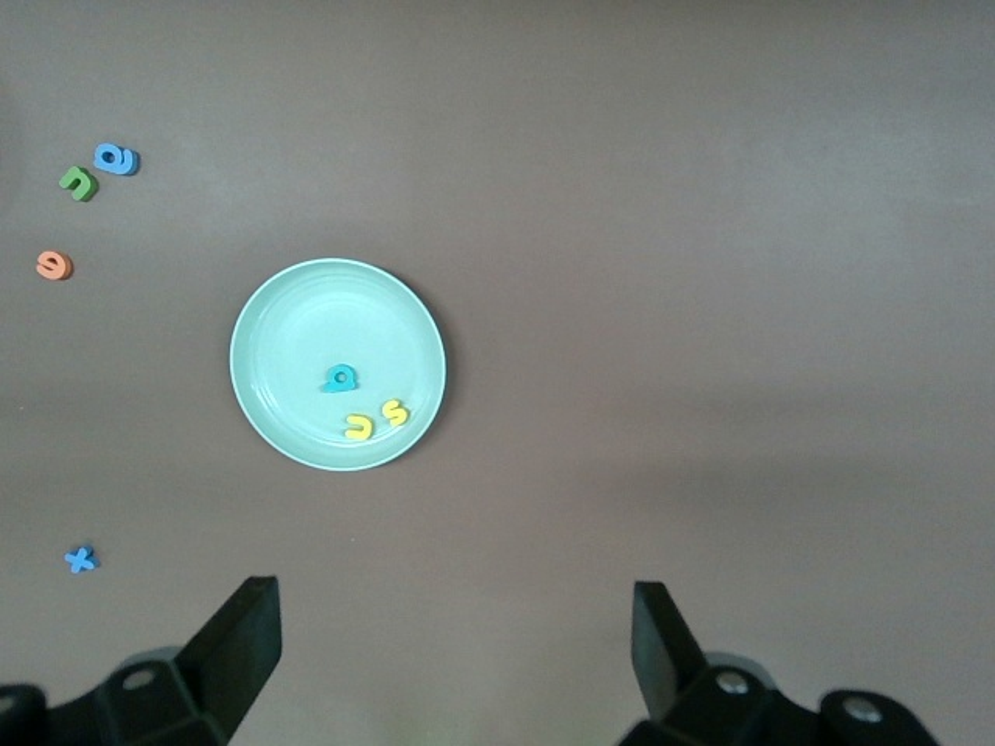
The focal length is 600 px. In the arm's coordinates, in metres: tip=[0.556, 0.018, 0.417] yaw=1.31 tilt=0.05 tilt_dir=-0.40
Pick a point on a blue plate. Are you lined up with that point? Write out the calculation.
Blue plate: at (339, 317)
Spot straight below the gripper: (488, 367)
Error right in the image: about -0.138 m
Error up in the image: about 0.049 m
Image right, in the arm's axes = (cos(yaw), sin(yaw)) = (cos(1.31), sin(1.31)) = (0.258, 0.966)
Image up, in the arm's axes = (-sin(yaw), cos(yaw)) = (-0.966, 0.258)
Move = error right * image right + error up * image up = -0.138 * (0.258, 0.966) + 0.049 * (-0.966, 0.258) = (-0.083, -0.121) m
New position = tip + move = (0.556, 0.018) + (-0.083, -0.121) = (0.473, -0.103) m
Length of the move = sqrt((-0.083)^2 + (-0.121)^2) = 0.147 m
Lined up (within 0.02 m)? 0.147 >= 0.02, so no
